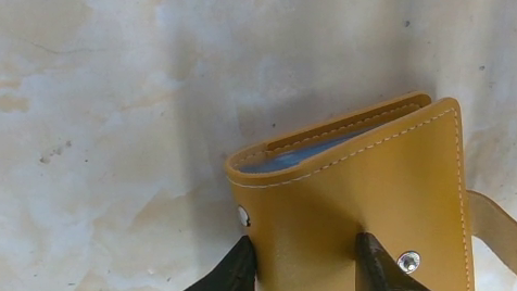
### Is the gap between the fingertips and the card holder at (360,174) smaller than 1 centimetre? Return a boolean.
False

